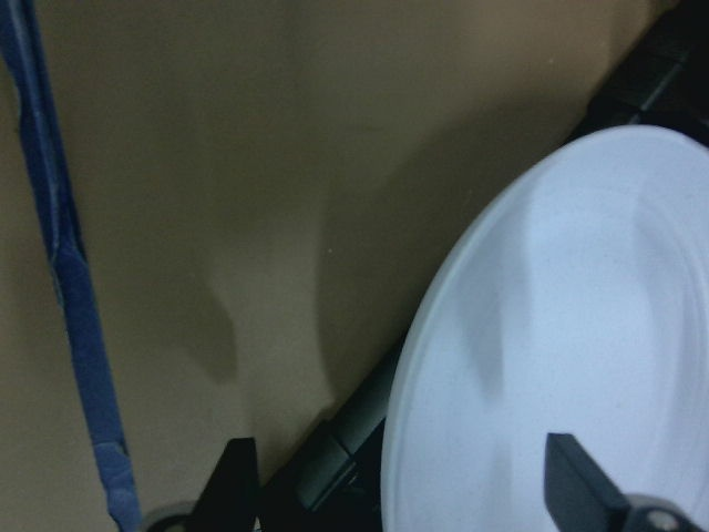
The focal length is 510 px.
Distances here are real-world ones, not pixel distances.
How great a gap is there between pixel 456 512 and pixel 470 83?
0.495 feet

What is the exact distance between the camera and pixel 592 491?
0.116 metres

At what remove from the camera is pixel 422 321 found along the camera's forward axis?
0.159 m

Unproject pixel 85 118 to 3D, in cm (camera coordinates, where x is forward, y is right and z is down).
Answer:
(14.1, -7.5, -4.1)

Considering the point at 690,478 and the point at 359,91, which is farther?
the point at 690,478

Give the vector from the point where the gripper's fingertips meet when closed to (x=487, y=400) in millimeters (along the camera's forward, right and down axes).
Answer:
(24, 34, -10)

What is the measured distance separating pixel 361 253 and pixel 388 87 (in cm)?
5.7

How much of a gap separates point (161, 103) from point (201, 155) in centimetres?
1.8

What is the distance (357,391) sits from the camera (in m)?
0.193

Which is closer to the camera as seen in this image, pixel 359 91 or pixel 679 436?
pixel 359 91

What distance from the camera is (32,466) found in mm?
161

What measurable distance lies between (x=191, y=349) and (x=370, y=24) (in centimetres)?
11.9

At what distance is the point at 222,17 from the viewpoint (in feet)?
0.479

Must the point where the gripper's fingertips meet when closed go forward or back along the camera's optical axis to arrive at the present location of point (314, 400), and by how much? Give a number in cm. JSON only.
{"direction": "forward", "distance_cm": 3.1}

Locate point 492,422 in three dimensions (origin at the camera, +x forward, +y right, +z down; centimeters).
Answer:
(18.7, 4.9, 5.6)

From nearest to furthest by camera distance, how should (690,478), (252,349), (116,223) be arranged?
1. (116,223)
2. (252,349)
3. (690,478)

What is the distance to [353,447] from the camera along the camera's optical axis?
0.595ft

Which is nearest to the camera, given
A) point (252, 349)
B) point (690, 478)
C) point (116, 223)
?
point (116, 223)

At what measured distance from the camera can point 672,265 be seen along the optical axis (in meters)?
0.210

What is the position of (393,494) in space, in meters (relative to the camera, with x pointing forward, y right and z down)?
(0.162, 0.011, 0.072)

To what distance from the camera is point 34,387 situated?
15.5 cm

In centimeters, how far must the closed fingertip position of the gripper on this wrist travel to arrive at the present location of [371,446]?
2.4

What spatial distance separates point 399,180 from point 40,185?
0.109 meters

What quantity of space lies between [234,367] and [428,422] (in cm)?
6.8

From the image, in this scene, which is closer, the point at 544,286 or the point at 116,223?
the point at 116,223

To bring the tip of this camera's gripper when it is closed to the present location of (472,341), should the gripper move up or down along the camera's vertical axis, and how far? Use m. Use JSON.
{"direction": "up", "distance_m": 0.033}

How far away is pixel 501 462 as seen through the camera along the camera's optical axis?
0.631 feet
